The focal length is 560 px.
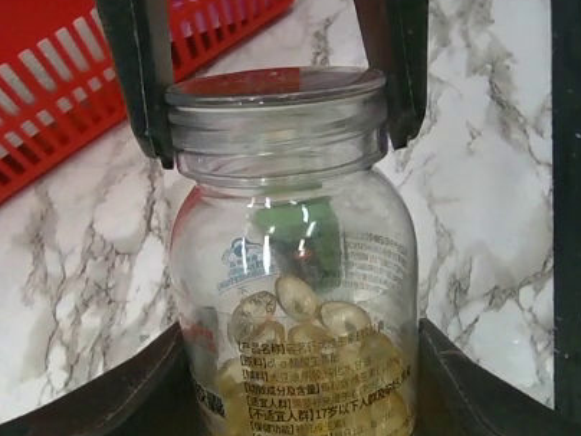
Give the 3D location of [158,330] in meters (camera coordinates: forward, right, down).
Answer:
(0.399, -0.092, 0.079)

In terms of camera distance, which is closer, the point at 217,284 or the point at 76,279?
the point at 217,284

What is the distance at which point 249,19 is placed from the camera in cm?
54.0

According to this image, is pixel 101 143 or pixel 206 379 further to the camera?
pixel 101 143

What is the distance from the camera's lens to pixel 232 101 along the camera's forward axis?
87 mm

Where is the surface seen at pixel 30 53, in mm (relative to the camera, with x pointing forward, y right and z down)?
(427, -185, -116)

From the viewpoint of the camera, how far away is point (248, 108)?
0.086m

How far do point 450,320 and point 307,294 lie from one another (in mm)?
288

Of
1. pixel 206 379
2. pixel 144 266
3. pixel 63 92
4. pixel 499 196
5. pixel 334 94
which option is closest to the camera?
pixel 334 94

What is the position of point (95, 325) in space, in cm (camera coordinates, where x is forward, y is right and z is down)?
(41.2, -14.0, 7.8)

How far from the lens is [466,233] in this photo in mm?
394

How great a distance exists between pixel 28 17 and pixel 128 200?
0.146m

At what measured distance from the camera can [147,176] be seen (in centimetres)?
48.5

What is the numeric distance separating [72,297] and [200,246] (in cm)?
36.4

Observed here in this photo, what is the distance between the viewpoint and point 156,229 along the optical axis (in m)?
0.451

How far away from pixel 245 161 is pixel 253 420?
1.94 inches

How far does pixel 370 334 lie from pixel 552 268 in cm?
31.1

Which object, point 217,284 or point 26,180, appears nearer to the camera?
point 217,284

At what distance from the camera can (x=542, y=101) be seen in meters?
0.449

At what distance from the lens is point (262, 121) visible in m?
0.086

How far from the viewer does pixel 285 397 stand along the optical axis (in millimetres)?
101

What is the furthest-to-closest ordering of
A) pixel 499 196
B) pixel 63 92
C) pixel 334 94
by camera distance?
pixel 63 92
pixel 499 196
pixel 334 94

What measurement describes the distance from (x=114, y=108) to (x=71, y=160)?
0.059 meters
